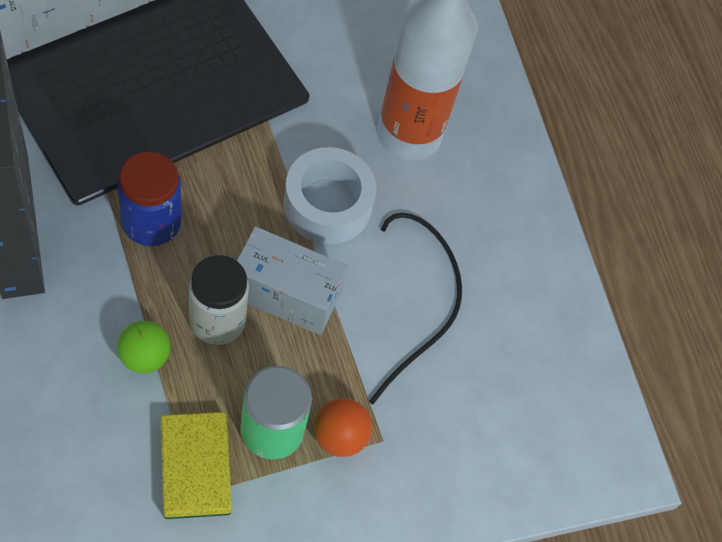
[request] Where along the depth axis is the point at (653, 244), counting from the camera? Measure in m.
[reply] 2.42
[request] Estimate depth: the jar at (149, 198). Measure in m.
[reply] 1.42
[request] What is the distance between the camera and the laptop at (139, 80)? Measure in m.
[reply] 1.62
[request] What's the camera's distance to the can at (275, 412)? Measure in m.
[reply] 1.33
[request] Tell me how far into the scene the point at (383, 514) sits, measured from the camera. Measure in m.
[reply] 1.41
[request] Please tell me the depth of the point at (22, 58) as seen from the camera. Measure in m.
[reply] 1.61
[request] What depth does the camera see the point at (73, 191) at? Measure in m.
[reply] 1.53
